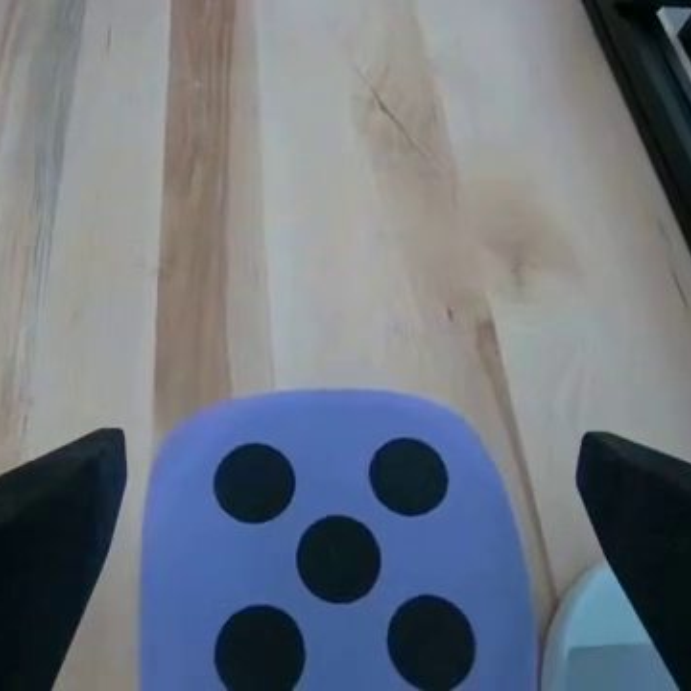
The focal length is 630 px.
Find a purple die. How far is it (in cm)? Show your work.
Location: (336, 567)
Opposite edges: (142, 541), (519, 541)
Size in the image = 519 - 142 = 377 px
Real size ≈ 7.8 cm
Distance = focal length · real size / size in the image = 630 · 7.8 / 377 = 13.0 cm
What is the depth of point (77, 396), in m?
0.22
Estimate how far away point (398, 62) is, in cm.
31.4
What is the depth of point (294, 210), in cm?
26.8
